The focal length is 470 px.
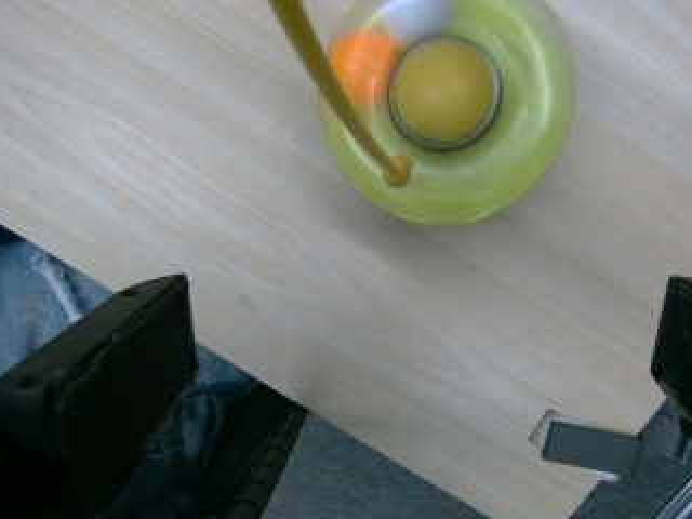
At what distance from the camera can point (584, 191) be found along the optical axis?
0.657 ft

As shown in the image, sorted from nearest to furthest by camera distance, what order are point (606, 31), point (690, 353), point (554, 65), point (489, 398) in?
1. point (690, 353)
2. point (554, 65)
3. point (606, 31)
4. point (489, 398)

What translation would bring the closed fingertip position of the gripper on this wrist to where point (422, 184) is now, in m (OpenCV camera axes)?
(0.010, -0.032, 0.050)

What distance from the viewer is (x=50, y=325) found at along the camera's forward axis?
28.2 cm

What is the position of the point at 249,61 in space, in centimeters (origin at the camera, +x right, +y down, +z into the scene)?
(-4.2, -8.8, 21.3)

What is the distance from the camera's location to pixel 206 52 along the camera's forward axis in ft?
0.71

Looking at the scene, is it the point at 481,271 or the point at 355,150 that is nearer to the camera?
the point at 355,150

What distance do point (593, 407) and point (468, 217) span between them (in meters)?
0.13

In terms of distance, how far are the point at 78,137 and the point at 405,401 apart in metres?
0.20

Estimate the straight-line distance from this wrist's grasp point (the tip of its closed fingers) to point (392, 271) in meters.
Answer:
0.11

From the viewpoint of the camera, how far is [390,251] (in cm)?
21.9

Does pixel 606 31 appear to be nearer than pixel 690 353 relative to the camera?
No

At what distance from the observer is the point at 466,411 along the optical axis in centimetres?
22.8

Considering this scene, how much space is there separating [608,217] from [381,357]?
0.12m

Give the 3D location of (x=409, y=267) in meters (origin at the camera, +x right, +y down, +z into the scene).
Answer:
(0.030, 0.004, 0.219)

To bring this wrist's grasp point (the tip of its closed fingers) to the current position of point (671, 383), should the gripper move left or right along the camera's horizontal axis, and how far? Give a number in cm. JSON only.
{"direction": "right", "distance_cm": 4.0}

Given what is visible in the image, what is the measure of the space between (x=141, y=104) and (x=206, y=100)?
3.1 centimetres

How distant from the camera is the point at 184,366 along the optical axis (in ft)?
0.28

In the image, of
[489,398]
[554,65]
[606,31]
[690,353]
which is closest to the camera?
[690,353]

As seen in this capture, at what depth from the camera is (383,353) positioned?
0.23m

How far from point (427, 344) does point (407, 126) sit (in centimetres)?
11.1

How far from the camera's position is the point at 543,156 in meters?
0.15

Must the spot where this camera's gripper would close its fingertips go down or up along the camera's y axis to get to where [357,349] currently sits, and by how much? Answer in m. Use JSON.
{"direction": "down", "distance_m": 0.038}

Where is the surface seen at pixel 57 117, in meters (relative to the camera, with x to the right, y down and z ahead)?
(-0.137, -0.067, 0.232)

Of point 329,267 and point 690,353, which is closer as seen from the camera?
point 690,353

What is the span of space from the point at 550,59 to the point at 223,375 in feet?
0.78

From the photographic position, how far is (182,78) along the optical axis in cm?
21.9
